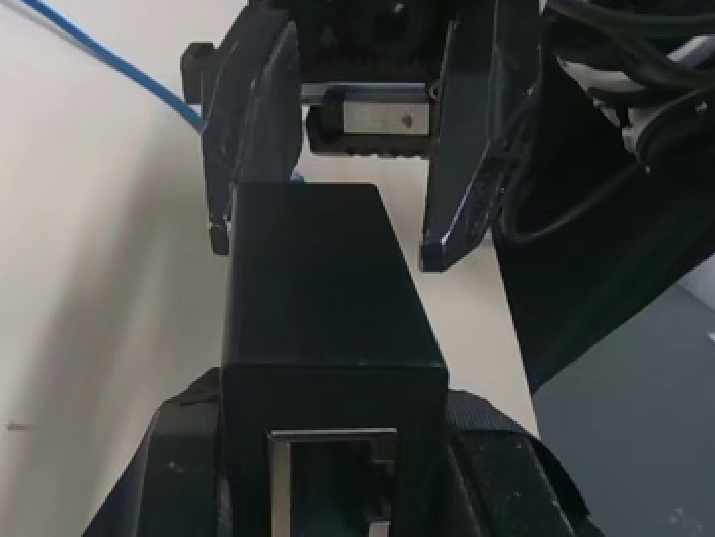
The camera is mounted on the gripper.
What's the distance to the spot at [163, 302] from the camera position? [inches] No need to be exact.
11in

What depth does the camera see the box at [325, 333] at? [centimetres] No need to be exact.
8cm

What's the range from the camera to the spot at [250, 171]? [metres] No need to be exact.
0.14m

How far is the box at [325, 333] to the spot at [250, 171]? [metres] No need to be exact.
0.07m

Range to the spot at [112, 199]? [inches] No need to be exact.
12in

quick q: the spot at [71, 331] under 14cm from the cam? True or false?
false

